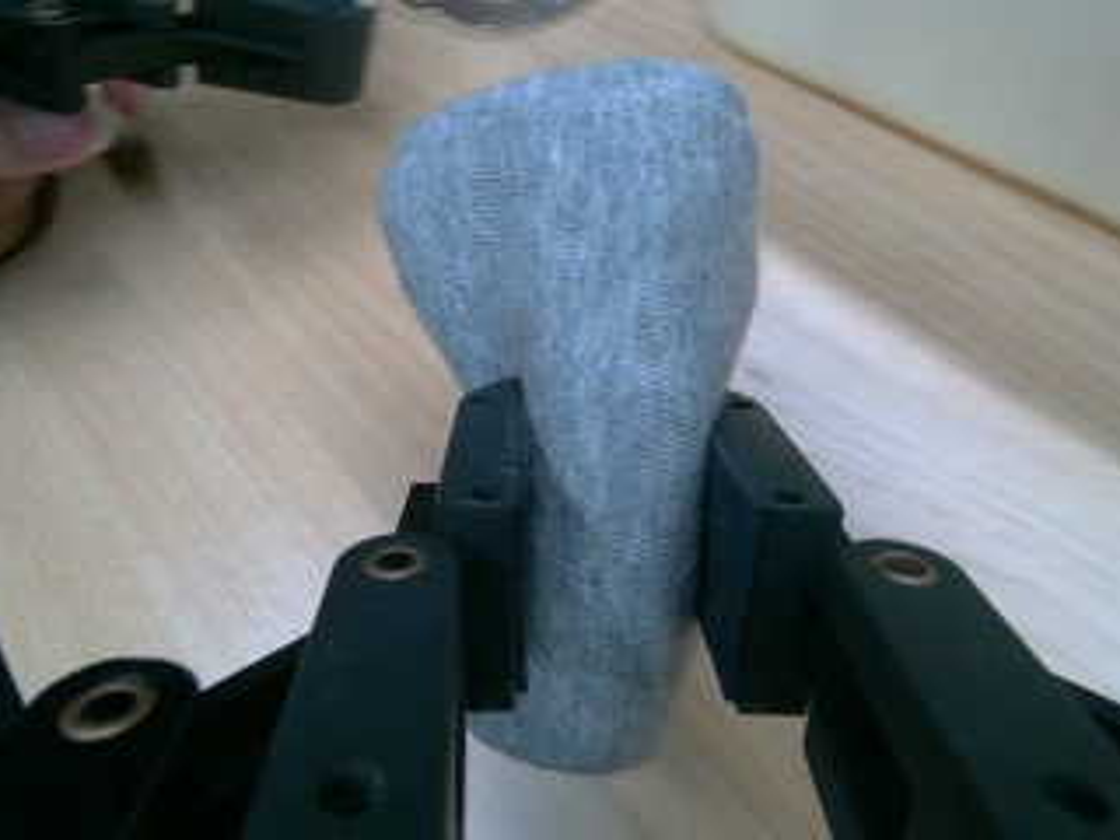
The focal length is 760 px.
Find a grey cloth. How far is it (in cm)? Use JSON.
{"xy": [572, 201], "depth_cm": 8.4}
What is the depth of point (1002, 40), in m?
0.137
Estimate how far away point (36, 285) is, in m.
0.215
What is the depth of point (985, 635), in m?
0.060
